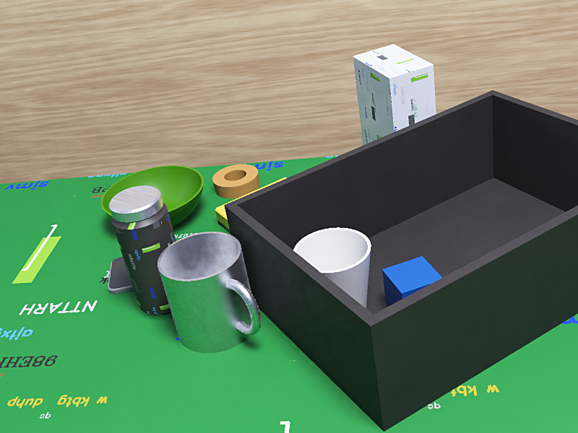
the jar seen at column 143, row 242 observed depth (mm): 794
camera depth of the spot at pixel column 557, row 115 (mm): 855
camera distance the spot at pixel column 194, row 87 minus the spot at pixel column 345, row 382 (mm): 763
the spot at pixel column 438, row 125 minus the spot at pixel column 522, row 273 depth (mm): 225
spatial distance the mug seen at column 211, row 298 to the jar seen at column 143, row 242 (mm): 103
